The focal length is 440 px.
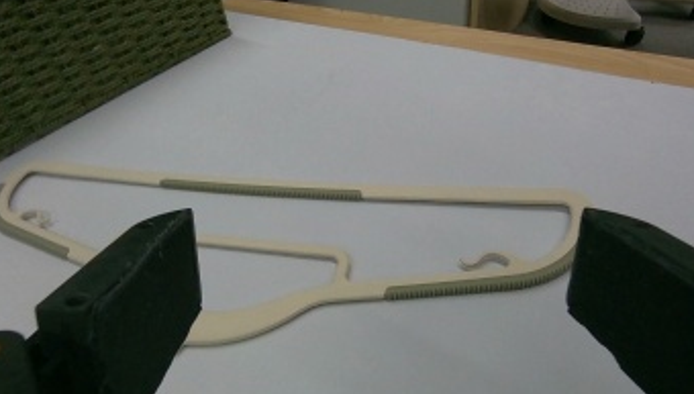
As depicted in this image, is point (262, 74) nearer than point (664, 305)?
No

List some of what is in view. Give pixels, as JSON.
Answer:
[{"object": "cream hanger", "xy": [262, 190]}]

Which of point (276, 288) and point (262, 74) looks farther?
point (262, 74)

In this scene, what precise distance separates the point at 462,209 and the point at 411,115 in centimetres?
11.0

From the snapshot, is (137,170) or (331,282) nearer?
(331,282)

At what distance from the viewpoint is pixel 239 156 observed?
1.097 ft

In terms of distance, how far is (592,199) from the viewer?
0.261m

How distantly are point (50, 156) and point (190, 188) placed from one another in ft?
0.485

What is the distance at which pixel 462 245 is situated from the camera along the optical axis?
0.807 ft

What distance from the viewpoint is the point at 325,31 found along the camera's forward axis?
0.493m

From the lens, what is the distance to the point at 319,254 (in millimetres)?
252

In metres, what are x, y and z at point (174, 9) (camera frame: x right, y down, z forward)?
(-0.175, -0.191, 0.449)

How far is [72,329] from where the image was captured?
60mm

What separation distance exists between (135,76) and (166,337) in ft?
1.384

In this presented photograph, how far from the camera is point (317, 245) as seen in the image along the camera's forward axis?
0.840 feet

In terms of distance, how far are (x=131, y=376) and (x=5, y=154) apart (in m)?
0.392

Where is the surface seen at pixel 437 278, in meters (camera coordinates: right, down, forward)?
(0.047, 0.042, 0.228)

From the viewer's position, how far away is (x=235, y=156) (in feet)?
1.099
